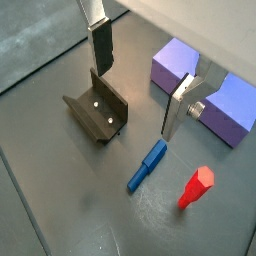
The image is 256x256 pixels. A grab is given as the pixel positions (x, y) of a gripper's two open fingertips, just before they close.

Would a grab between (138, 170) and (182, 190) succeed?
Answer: No

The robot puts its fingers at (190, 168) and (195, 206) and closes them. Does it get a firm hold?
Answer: Yes

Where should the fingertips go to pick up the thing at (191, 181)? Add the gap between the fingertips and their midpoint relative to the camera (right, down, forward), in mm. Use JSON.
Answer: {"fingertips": [[185, 171], [208, 203]], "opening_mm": 44, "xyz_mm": [103, 64, 224]}

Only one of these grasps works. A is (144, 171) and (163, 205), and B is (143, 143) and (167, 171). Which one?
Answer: B

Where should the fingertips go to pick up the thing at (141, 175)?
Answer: [[138, 157], [155, 177]]

